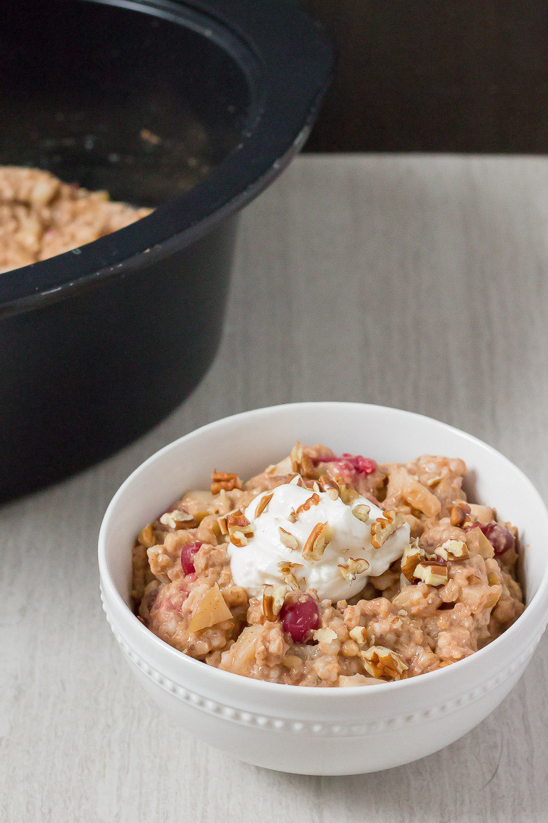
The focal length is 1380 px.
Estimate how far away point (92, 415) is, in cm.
49.8
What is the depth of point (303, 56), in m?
0.553
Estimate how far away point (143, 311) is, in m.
0.484
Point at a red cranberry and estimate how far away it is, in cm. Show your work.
Pixel: (354, 463)
Edge pixels: (322, 461), (376, 468)
Size in the image = sqrt((376 - 322)**2 + (468 - 461)**2) = 54 px
Physical size ~ 1.7 cm
Depth = focal length * physical size / size in the image = 1380 * 1.7 / 54 = 43.4 cm
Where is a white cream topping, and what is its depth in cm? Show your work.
Pixel: (335, 551)
Edge pixels: (227, 546), (407, 543)
Size in the image = sqrt((407 - 227)**2 + (546 - 543)**2) = 180 px
Physical size ~ 5.2 cm
Depth = focal length * physical size / size in the image = 1380 * 5.2 / 180 = 39.9 cm
